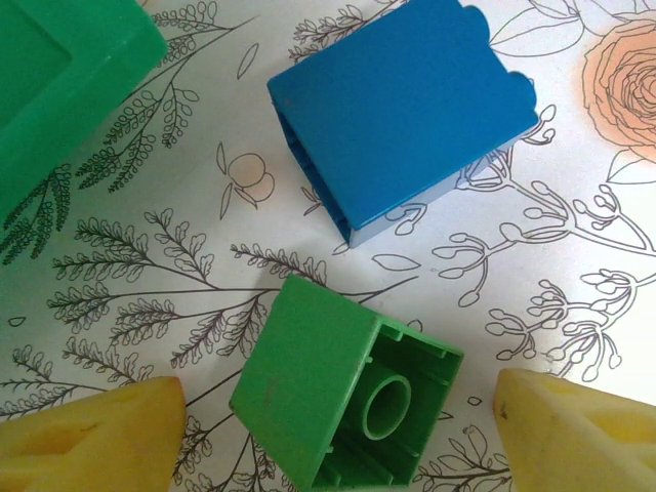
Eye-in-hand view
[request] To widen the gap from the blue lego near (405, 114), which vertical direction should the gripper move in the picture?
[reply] down
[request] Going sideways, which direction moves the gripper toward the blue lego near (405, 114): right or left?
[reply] right
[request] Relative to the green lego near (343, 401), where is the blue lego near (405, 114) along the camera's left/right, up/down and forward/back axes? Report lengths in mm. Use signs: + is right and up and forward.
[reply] [11, 48, 5]
